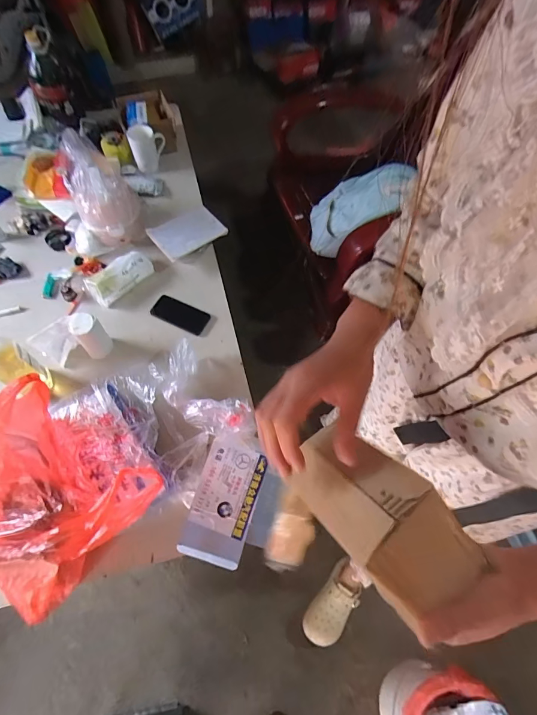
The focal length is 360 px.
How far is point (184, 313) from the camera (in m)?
0.993
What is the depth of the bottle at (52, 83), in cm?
105.0
